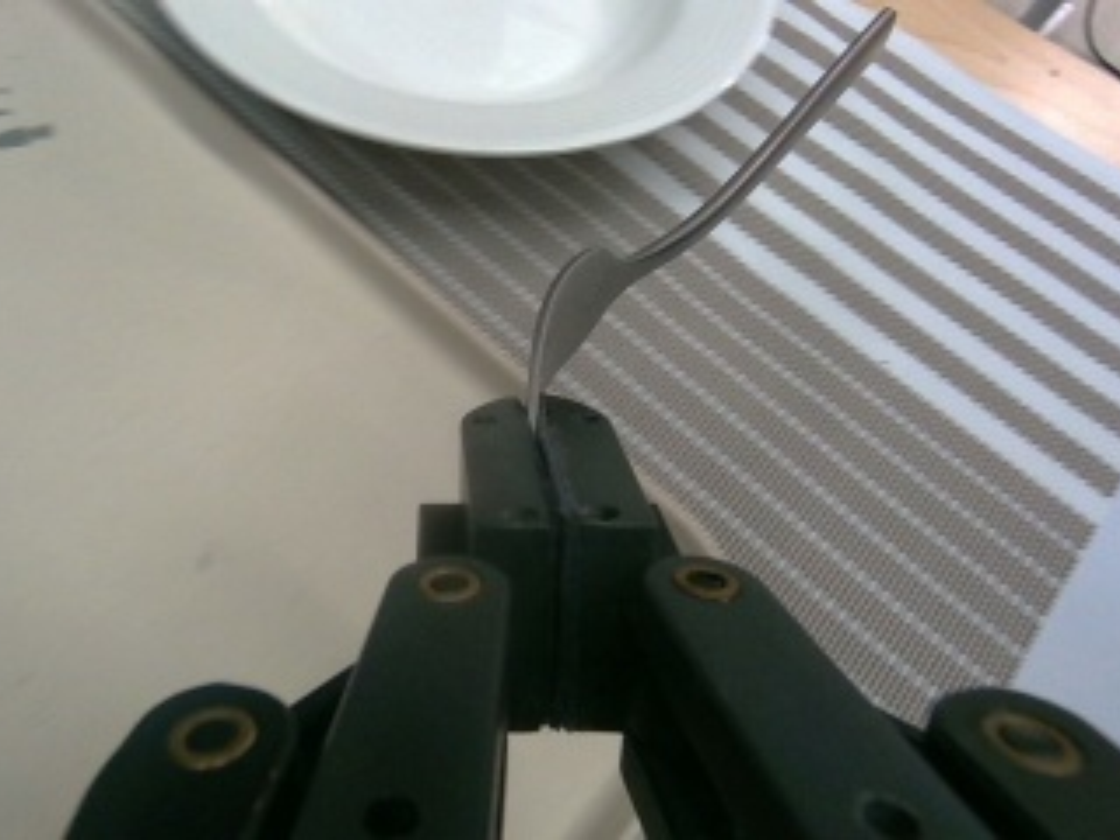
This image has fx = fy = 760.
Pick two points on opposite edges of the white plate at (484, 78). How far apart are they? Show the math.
Actual size ≈ 15.0 cm
Edge pixels: (239, 77), (736, 77)
Size in pixels = 736 - 239 = 497 px
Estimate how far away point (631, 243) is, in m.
0.24
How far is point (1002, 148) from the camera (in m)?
0.28
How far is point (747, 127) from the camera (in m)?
0.27
